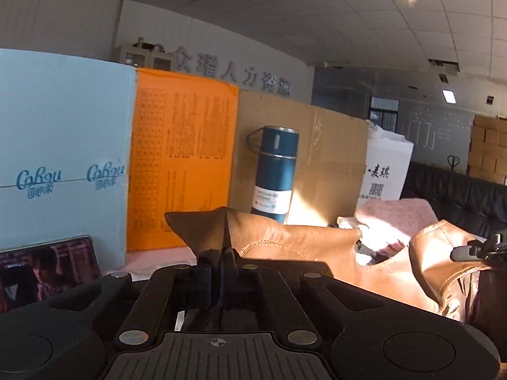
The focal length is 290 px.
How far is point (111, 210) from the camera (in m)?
0.358
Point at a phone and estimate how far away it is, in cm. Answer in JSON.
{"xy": [11, 278], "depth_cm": 24.0}
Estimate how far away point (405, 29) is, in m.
2.864
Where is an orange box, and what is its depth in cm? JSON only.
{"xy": [184, 119], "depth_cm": 45.2}
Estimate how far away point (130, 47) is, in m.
3.433
